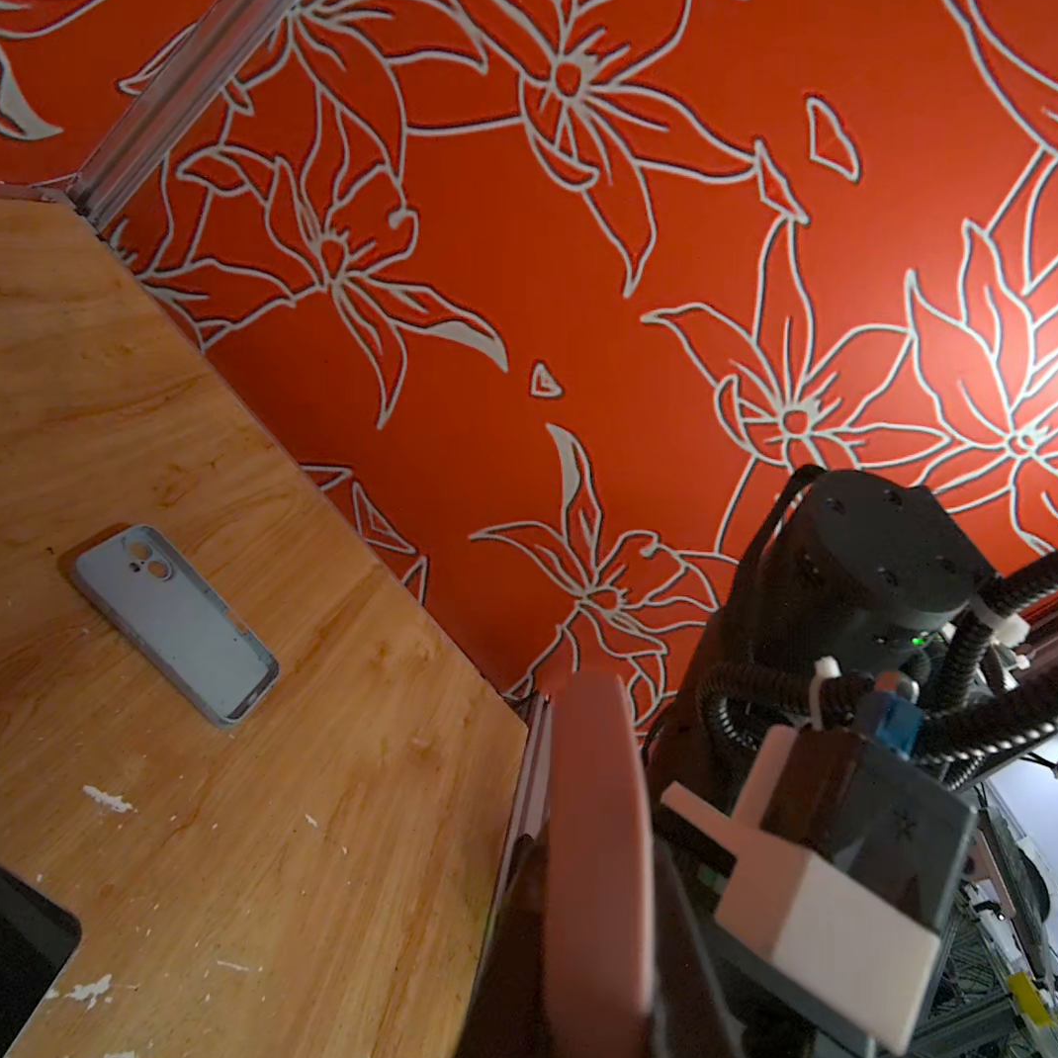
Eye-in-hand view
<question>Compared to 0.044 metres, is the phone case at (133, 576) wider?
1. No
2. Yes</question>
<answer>2. Yes</answer>
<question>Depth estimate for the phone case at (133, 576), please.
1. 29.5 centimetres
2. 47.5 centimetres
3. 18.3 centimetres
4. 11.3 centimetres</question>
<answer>2. 47.5 centimetres</answer>
